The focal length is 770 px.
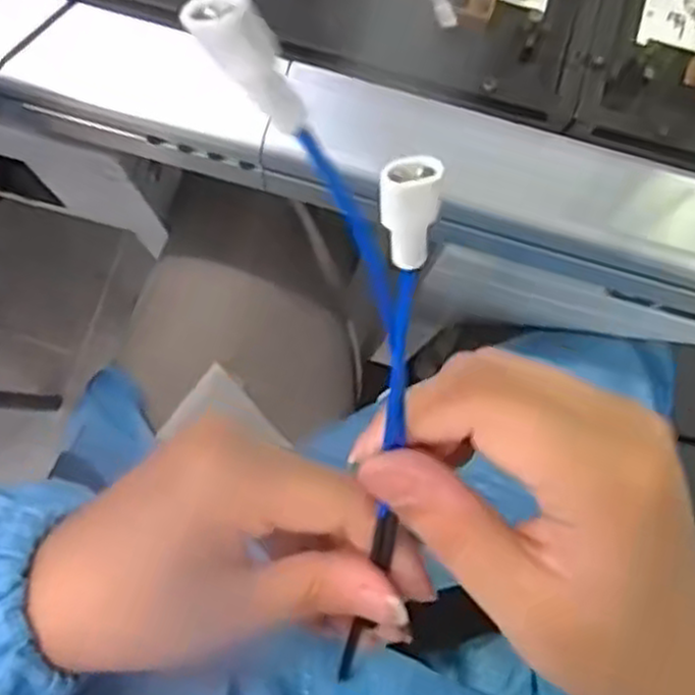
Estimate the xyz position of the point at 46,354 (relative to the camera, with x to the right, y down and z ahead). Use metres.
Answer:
(-0.434, 0.008, 1.103)

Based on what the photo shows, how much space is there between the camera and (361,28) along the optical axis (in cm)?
36.7

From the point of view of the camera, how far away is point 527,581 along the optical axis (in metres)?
0.20

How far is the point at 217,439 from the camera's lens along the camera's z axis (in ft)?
0.72

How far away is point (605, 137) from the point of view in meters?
0.35

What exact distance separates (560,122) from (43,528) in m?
0.28

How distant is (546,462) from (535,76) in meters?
0.24

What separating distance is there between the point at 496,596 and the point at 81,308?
3.330 ft

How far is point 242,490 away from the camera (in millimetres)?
218

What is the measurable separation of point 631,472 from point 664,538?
1.7cm

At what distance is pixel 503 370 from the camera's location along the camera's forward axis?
18.9cm

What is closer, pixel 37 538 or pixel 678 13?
pixel 37 538

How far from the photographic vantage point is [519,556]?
0.19m

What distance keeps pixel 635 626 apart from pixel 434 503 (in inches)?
2.22

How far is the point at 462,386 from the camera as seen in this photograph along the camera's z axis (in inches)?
7.42

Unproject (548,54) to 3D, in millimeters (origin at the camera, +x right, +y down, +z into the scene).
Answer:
(95, -139, 357)

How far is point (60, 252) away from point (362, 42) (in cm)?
82.6

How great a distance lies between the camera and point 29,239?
3.469 feet

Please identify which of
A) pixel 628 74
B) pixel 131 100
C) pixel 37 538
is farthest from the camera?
pixel 131 100

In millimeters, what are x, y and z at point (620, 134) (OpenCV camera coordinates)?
(125, -99, 352)

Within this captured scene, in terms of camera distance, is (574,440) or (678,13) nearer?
(574,440)

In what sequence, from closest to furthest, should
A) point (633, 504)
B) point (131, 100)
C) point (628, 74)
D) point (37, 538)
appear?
1. point (633, 504)
2. point (37, 538)
3. point (628, 74)
4. point (131, 100)

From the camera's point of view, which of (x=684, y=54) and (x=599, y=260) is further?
(x=599, y=260)
